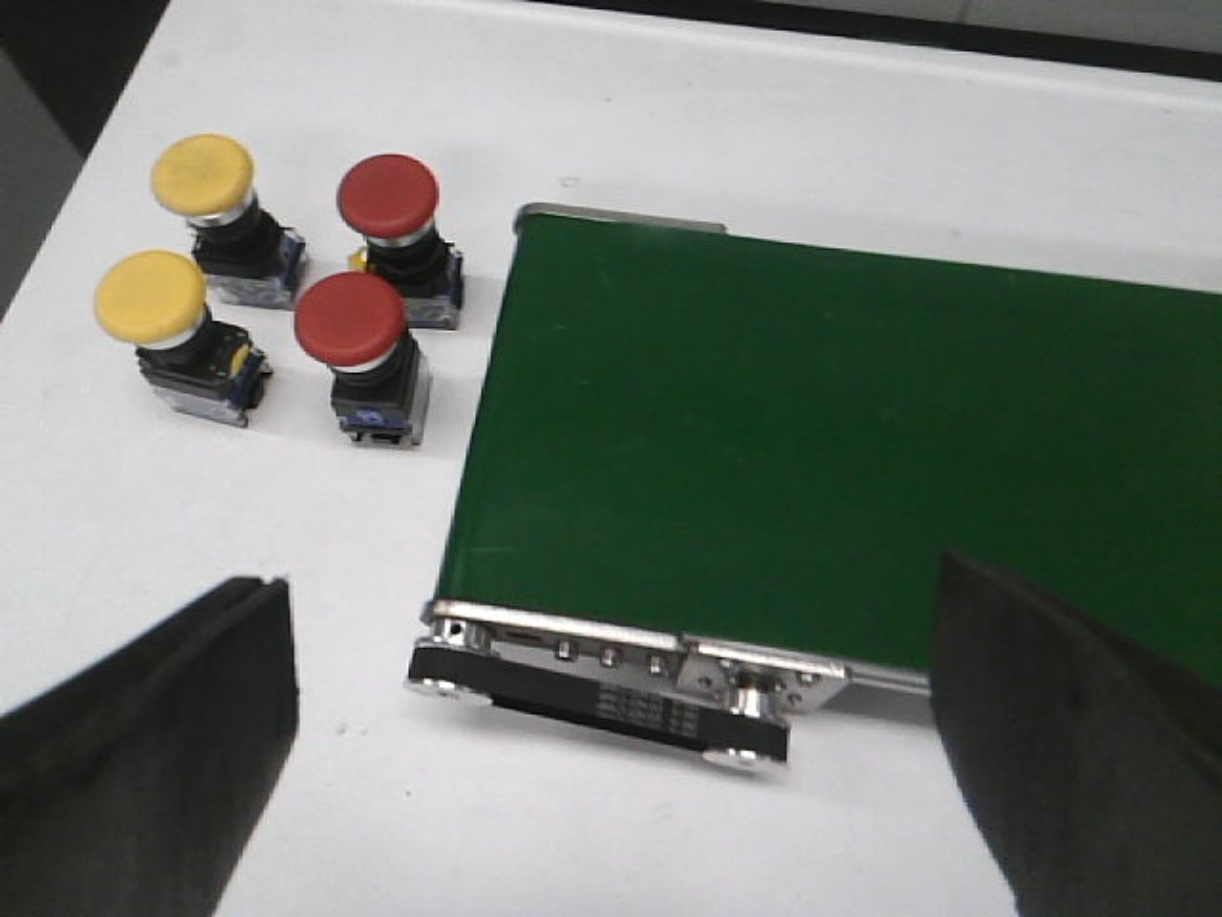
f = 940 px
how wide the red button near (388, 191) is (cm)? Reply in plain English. The red button near (388, 191) is approximately 3.7 centimetres in width.
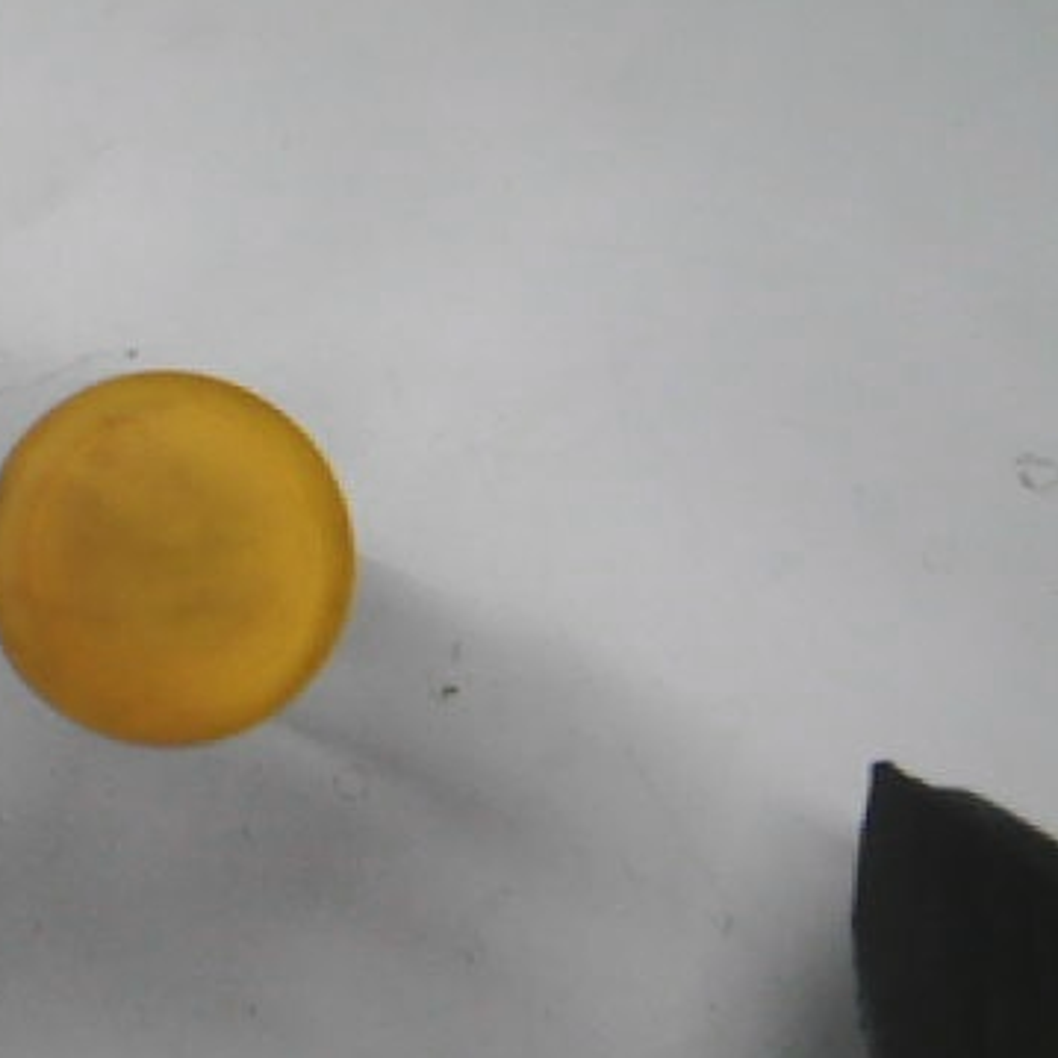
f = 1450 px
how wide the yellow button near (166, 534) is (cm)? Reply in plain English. The yellow button near (166, 534) is approximately 3.8 centimetres in width.
